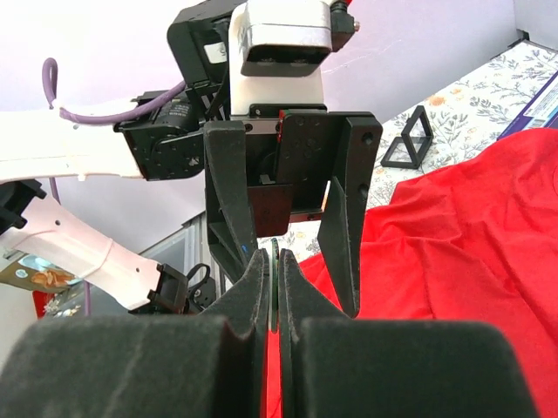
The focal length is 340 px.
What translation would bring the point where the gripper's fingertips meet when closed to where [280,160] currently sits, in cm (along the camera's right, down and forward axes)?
(0.2, -5.2, 6.6)

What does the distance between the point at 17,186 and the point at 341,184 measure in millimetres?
371

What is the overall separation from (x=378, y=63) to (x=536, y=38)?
0.29 meters

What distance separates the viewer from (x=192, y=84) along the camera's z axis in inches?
10.37

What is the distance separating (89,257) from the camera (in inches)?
17.21

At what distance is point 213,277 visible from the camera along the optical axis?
2.208 ft

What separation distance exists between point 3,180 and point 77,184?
0.44m

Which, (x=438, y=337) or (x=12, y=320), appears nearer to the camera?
(x=438, y=337)

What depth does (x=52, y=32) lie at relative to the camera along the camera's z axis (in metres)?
0.53

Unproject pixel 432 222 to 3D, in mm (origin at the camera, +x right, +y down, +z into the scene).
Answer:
(213, 13, 472)

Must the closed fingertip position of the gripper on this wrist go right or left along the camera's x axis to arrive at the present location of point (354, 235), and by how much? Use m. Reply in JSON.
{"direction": "right", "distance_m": 0.048}

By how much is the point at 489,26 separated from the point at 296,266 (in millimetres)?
781

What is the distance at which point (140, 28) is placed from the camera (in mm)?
556

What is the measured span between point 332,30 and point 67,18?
0.55 meters

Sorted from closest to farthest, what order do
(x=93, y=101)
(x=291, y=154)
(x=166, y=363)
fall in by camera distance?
(x=166, y=363)
(x=291, y=154)
(x=93, y=101)

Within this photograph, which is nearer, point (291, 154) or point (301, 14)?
point (301, 14)

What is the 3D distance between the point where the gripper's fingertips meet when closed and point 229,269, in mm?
88

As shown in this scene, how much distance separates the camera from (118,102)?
12.47 inches

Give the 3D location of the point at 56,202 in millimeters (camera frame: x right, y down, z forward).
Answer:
(-280, -13, 426)

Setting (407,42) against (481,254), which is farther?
(407,42)

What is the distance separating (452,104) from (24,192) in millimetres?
685

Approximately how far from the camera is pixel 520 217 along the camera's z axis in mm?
424

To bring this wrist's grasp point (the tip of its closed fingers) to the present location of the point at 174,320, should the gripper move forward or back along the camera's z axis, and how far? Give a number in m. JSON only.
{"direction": "back", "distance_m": 0.115}

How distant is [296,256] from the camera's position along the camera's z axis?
1.940 ft

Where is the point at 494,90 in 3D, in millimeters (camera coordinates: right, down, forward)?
(382, -218, 600)

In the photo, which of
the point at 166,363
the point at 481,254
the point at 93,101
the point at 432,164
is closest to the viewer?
the point at 166,363

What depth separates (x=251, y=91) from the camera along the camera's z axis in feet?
0.67
